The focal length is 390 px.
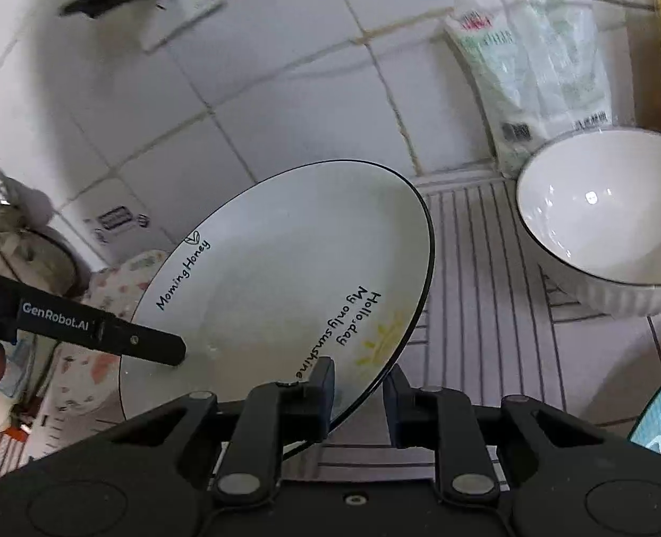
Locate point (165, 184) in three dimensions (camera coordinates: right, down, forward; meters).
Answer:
(-0.181, -0.093, 0.402)

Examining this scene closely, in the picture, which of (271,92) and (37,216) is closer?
(271,92)

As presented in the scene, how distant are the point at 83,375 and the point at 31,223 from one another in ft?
0.909

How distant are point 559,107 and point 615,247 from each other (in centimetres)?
9.8

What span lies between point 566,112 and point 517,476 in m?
0.237

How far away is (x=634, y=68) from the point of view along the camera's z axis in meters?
0.219

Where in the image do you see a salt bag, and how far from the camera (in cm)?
(536,67), 20.7 cm

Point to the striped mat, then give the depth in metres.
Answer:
[472,253], 0.250 metres

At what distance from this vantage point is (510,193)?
10.66 inches

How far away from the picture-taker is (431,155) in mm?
329

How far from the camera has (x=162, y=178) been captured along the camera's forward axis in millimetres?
395

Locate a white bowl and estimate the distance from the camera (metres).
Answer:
[626,221], 0.185 metres

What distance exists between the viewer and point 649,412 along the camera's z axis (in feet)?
0.349

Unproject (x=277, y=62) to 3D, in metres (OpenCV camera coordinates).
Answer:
(-0.045, -0.167, 0.289)

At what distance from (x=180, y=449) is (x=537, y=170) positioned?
20.9cm

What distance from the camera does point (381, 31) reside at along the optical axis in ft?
0.847

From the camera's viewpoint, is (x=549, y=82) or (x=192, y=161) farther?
(x=192, y=161)

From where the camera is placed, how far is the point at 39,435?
0.346 meters

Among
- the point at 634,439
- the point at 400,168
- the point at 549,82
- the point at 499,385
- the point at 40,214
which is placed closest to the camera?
the point at 634,439

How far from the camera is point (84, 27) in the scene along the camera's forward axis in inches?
10.55
